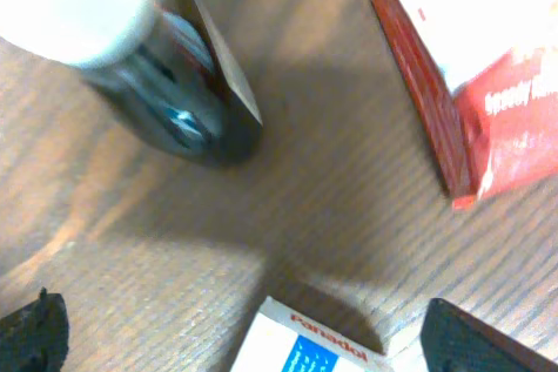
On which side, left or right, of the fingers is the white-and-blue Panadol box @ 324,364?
right
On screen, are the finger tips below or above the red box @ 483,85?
below
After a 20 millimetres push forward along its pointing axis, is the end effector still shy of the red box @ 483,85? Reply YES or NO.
YES
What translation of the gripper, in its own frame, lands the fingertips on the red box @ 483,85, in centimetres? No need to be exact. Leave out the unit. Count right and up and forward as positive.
(7, 5, 4)
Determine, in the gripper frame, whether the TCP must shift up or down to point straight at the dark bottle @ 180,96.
up
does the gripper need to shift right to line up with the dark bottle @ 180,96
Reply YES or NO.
NO
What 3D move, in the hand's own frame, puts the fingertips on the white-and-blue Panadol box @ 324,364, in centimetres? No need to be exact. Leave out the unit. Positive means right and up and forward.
(3, -3, 1)
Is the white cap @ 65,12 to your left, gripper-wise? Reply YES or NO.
YES
